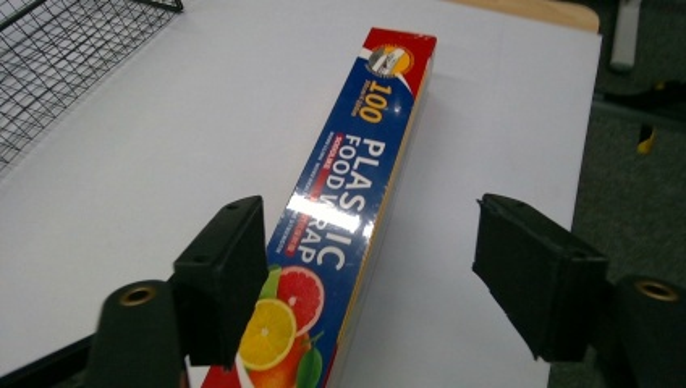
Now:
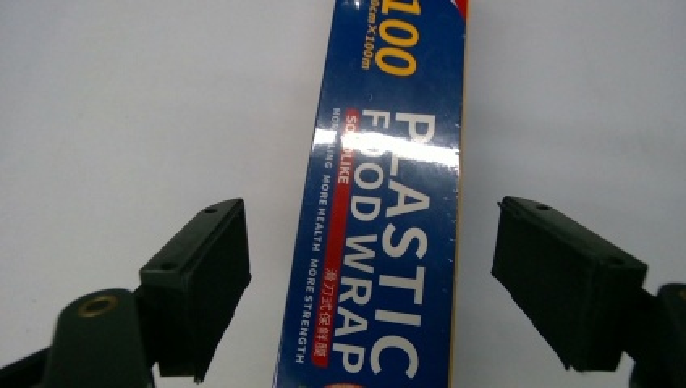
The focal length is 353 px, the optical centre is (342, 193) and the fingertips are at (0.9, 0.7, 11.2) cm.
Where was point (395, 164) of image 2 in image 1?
[357, 163]
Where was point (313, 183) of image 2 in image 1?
[309, 165]
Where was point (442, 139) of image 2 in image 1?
[386, 155]
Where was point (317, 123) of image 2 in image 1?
[319, 137]
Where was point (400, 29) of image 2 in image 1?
[377, 99]
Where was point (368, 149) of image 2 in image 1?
[344, 154]
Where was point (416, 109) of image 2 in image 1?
[376, 138]
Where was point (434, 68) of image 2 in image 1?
[391, 120]
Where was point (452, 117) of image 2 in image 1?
[395, 144]
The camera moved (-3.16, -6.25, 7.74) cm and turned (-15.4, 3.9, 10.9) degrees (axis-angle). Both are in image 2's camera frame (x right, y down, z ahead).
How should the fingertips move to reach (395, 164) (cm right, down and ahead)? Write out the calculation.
Match in image 1: (357, 163)
Lens distortion: small
Corrected for the turn = (357, 163) rotated by (15.4, -3.9, -10.9) degrees = (317, 63)
Shift in y = 63 - 164 = -101 px
Pixels from centre = 63 - 193 = -130 px
Depth = (focal length · move down - pixels from centre · move ahead) / shift = (353 · (-6.25) - (-130) · 7.74) / (-101) = (-2206.25 - (-1006.2)) / (-101) = -1200.05 / (-101) = 11.9 cm
Right of the camera = (x - centre x) · depth / focal length = (395 - 342) · 11.9 / 353 = 1.8 cm
Down from the camera = (y - centre y) · depth / focal length = (164 - 193) · 11.9 / 353 = -1.0 cm
From the fingertips = (right, down, depth) - fingertips = (1.8, -1.0, 11.9) - (0.9, 0.7, 11.2) = (0.9, -1.7, 0.7) cm
Between the fingers? maybe
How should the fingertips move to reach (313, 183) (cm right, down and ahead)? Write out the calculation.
Match in image 1: (309, 165)
Lens distortion: small
Corrected for the turn = (309, 165) rotated by (15.4, -3.9, -10.9) degrees = (267, 75)
Shift in y = 75 - 183 = -108 px
Pixels from centre = 75 - 193 = -118 px
Depth = (focal length · move down - pixels from centre · move ahead) / shift = (353 · (-6.25) - (-118) · 7.74) / (-108) = (-2206.25 - (-913.32)) / (-108) = -1292.93 / (-108) = 12.0 cm
Right of the camera = (x - centre x) · depth / focal length = (313 - 342) · 12.0 / 353 = -1.0 cm
Down from the camera = (y - centre y) · depth / focal length = (183 - 193) · 12.0 / 353 = -0.3 cm
From the fingertips = (right, down, depth) - fingertips = (-1.0, -0.3, 12.0) - (0.9, 0.7, 11.2) = (-1.9, -1.0, 0.8) cm
Between the fingers? maybe
